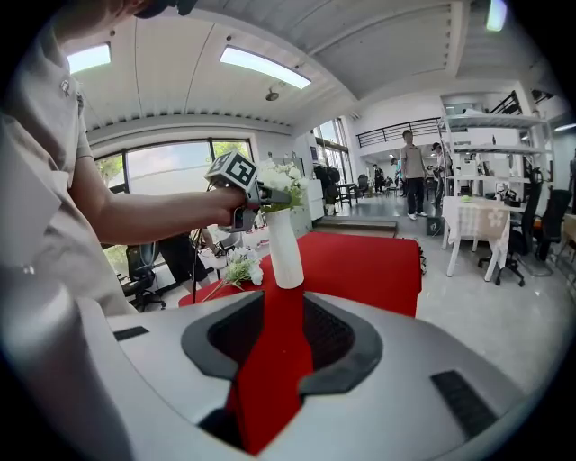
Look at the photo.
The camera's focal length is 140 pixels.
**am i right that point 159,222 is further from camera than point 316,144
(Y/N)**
N.

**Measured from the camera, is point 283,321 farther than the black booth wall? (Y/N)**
I can't tell, because I don't see any black booth wall.

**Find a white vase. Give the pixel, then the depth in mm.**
285,248, 372 millimeters

